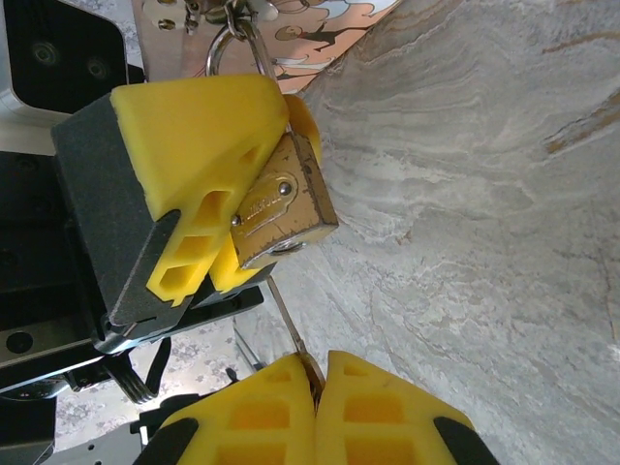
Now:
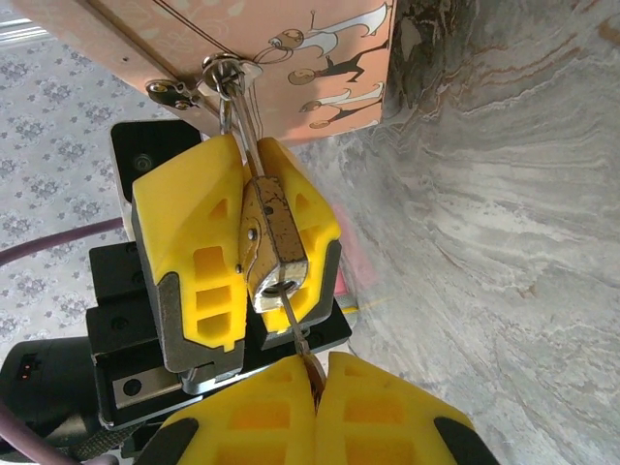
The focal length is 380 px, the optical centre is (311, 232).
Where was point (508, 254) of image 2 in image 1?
[390, 203]
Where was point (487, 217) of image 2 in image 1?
[376, 168]
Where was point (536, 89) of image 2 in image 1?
[430, 33]
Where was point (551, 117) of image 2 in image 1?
[440, 60]
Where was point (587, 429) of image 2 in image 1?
[440, 362]
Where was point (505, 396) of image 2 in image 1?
[375, 348]
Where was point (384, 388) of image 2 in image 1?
on the gripper
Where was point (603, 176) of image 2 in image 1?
[476, 114]
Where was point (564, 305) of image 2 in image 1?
[433, 246]
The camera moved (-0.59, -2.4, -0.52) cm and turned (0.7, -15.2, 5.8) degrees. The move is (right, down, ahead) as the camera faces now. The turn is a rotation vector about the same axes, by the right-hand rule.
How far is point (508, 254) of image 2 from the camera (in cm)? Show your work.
Same point in image 1: (390, 203)
Lens distortion: small
Corrected for the turn = (390, 203) rotated by (-0.7, 15.2, -5.8) degrees = (500, 191)
Parallax in y = 191 - 254 = -63 px
Pixels from centre = 191 - 232 = -41 px
Depth = (focal length * move down - pixels from centre * move ahead) / parallax = (380 * (-2.4) - (-41) * (-0.52)) / (-63) = (-912 - 21.32) / (-63) = -933.32 / (-63) = 14.8 cm
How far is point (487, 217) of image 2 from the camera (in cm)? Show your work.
Same point in image 1: (376, 168)
Lens distortion: small
Corrected for the turn = (376, 168) rotated by (-0.7, 15.2, -5.8) degrees = (480, 155)
Parallax in y = 155 - 217 = -62 px
Pixels from centre = 155 - 232 = -77 px
Depth = (focal length * move down - pixels from centre * move ahead) / parallax = (380 * (-2.4) - (-77) * (-0.52)) / (-62) = (-912 - 40.04) / (-62) = -952.04 / (-62) = 15.4 cm
